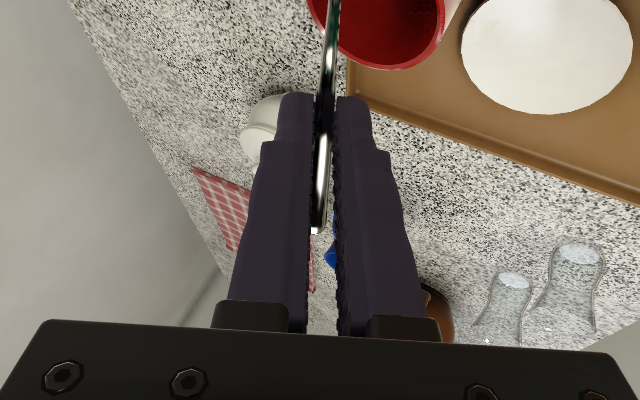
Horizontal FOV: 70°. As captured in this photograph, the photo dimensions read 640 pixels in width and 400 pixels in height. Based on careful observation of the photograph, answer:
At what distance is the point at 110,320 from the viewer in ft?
3.580

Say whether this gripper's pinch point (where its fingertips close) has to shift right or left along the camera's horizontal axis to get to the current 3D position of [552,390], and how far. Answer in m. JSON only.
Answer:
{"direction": "right", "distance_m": 0.029}

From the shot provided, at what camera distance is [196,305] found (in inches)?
58.06

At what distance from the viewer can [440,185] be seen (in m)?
0.496

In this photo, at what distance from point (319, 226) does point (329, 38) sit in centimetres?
6.8

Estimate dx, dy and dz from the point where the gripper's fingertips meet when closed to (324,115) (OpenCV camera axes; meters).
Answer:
(0.000, 0.001, -0.004)

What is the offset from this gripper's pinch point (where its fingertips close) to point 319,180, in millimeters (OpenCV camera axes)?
(-1, 23, 6)

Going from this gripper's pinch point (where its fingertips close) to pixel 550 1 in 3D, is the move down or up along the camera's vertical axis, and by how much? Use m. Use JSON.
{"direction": "up", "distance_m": 0.090}

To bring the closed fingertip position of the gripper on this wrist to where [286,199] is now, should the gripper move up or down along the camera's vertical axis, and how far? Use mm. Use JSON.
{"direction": "down", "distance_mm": 30}

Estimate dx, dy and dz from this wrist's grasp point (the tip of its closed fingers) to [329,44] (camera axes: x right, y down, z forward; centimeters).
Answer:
(0.2, -2.1, -1.4)

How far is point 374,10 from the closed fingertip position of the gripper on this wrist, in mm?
156

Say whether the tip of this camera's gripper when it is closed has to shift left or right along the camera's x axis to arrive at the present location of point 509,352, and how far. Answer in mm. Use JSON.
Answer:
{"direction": "right", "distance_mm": 25}

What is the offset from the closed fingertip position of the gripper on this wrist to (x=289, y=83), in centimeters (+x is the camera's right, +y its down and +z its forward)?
(-3.3, -9.2, 31.5)

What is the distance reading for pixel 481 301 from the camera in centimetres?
67.2

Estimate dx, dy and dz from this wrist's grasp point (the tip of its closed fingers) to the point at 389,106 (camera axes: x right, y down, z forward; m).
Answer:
(0.063, -0.056, 0.259)

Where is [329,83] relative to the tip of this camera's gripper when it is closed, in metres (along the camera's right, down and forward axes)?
(0.002, -0.009, -0.009)

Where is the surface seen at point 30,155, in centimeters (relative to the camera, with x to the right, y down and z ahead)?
(-45.4, -7.0, 72.0)

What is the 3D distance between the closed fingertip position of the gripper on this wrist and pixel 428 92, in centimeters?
25.3
